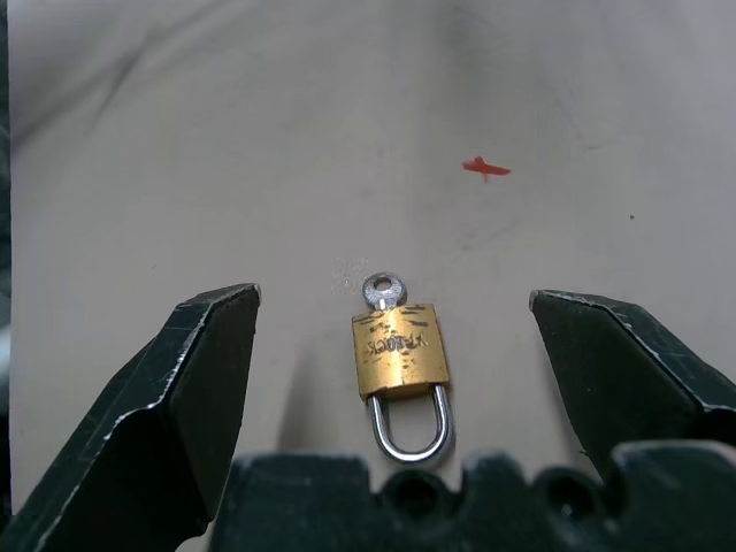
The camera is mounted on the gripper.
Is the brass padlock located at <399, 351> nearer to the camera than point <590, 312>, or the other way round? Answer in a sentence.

In the depth comparison of point <590, 312> and the brass padlock located at <399, 351>, the closer one is point <590, 312>.

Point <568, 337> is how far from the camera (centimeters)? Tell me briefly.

The z-distance from the camera to point <568, 337> is 8.9 centimeters.

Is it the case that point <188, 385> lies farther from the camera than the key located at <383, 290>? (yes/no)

no

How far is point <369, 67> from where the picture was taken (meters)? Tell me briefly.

Looking through the camera, point <369, 67> is about 0.193 meters away.

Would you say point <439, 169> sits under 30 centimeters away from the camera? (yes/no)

yes

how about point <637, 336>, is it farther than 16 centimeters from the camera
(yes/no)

no

